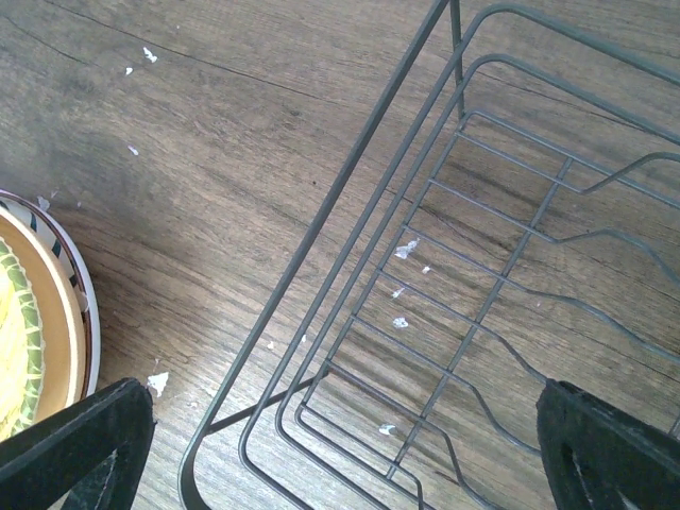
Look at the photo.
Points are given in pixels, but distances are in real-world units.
### Give me the direct distance from the spot at pixel column 374, row 361 to the spot at pixel column 183, row 67.
24.3 cm.

### What's the depth to the spot at pixel column 183, row 67?
29.3 cm.

### Does the gap between the lens and the spot at pixel column 668, row 183 exceed 10 cm? True or false?
True.

### Could you estimate how far the spot at pixel column 374, row 361 is from the camera?
25.8 cm.

